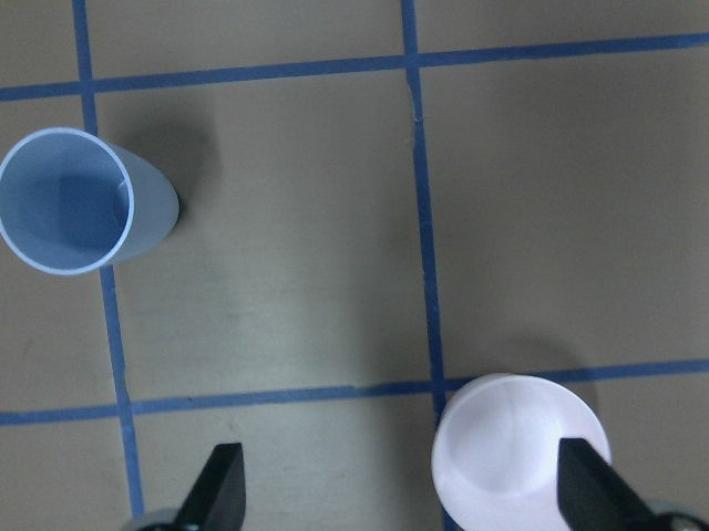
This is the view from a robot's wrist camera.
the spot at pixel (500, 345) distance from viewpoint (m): 0.386
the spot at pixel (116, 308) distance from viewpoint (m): 0.389
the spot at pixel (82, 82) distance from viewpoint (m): 0.377
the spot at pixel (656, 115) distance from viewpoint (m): 0.373
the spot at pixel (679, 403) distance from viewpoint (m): 0.387
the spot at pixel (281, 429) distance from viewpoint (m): 0.393
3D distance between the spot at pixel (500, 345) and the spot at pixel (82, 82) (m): 0.366
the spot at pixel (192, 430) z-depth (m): 0.394
